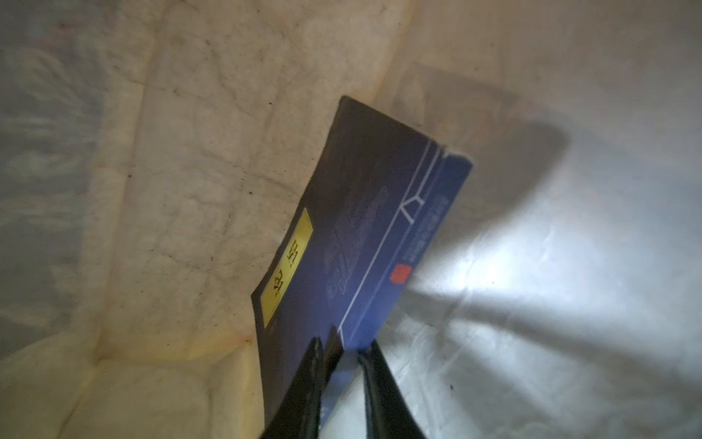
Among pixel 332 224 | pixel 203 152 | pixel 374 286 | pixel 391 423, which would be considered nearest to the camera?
pixel 391 423

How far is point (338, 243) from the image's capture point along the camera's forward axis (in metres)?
0.11

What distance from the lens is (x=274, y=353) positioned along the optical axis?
0.13 metres

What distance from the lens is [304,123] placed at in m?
0.16

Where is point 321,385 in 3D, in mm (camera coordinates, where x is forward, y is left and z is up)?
(76, 7, -49)

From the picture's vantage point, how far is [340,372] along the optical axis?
0.289 ft

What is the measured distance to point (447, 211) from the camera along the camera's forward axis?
0.234ft

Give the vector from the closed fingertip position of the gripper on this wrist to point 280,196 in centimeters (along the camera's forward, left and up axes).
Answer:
(8.2, 4.6, 6.3)

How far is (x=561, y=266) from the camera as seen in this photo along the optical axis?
0.08 m

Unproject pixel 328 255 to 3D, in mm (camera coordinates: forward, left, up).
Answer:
(115, 7, -18)

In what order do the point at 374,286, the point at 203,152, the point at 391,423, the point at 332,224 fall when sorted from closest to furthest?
the point at 391,423, the point at 374,286, the point at 332,224, the point at 203,152

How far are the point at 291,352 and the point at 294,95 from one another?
0.14 metres

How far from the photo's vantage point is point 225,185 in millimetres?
167

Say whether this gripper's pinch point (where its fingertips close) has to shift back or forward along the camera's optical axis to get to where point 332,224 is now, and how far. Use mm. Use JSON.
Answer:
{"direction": "forward", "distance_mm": 27}

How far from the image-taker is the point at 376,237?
0.09 meters

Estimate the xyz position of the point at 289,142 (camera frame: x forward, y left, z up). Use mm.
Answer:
(167, 37, 45)

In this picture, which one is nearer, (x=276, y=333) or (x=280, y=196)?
(x=276, y=333)

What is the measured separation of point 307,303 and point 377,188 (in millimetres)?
63

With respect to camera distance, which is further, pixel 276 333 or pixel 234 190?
pixel 234 190

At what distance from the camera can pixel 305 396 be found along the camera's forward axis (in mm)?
66

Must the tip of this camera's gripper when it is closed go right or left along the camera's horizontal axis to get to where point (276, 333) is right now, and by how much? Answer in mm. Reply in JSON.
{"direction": "left", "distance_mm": 38}

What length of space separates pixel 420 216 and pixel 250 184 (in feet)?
0.44

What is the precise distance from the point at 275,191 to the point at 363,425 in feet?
0.51

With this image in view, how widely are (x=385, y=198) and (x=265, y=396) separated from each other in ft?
0.37

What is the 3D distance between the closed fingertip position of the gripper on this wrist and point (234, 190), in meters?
0.13

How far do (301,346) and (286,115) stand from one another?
12.7 cm

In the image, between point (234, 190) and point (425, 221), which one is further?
point (234, 190)
